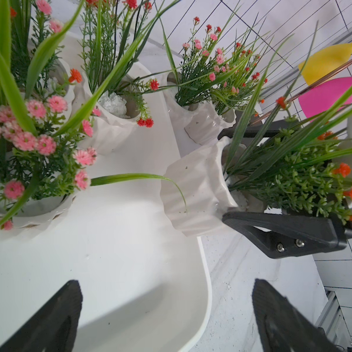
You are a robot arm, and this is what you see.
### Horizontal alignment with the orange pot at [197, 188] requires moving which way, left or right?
Right.

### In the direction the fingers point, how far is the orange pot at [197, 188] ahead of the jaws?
Roughly 9.8 cm.

